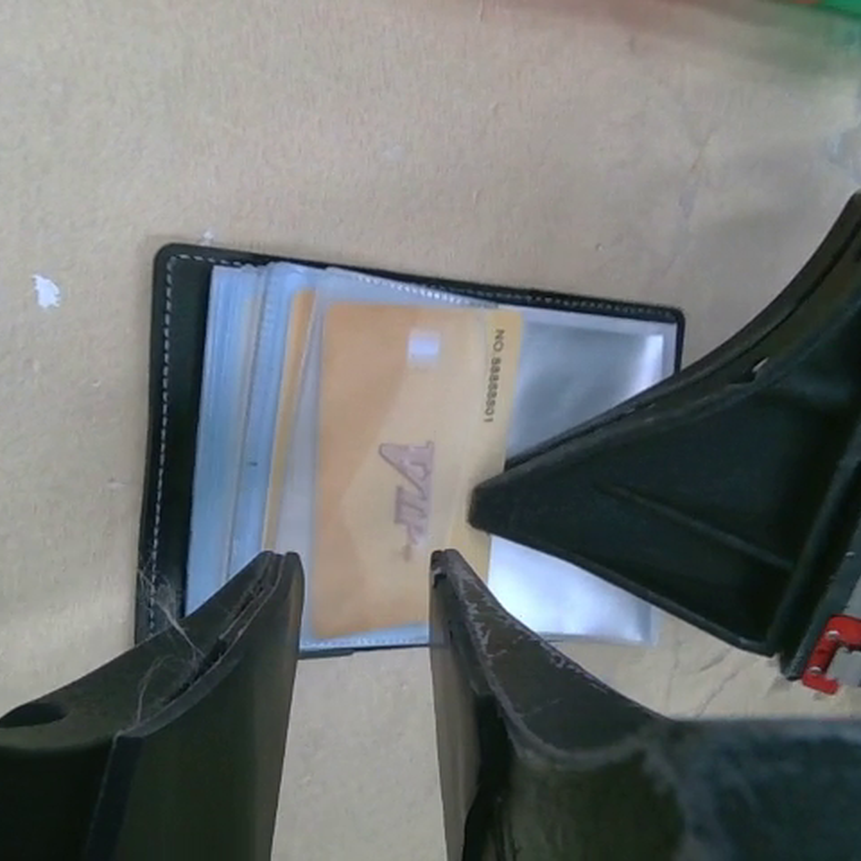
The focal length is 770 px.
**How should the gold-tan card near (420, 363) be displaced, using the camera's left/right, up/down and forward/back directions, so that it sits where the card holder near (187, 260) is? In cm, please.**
5.4 cm left, 2.1 cm up, 2.8 cm back.

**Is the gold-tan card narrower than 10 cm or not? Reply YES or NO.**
YES.

